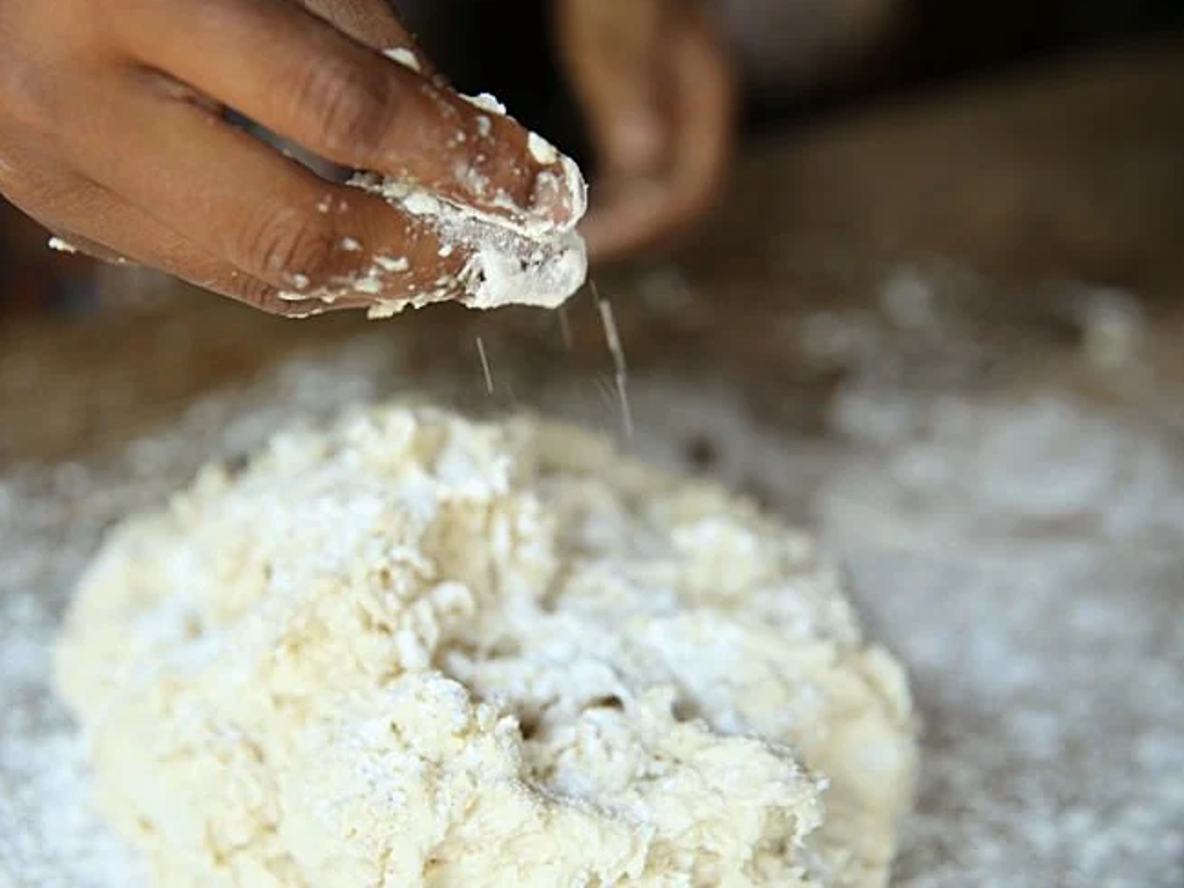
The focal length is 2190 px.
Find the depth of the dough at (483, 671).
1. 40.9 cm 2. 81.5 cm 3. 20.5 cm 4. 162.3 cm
1
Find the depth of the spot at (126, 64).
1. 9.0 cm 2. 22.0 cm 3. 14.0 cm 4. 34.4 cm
4
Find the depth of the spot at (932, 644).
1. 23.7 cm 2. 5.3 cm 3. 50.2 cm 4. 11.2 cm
3
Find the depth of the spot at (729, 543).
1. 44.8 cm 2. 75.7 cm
1
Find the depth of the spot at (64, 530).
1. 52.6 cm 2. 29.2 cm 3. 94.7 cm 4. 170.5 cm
1
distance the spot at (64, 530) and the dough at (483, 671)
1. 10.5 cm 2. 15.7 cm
2
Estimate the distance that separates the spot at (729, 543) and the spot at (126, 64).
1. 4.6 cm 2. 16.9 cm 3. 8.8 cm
2
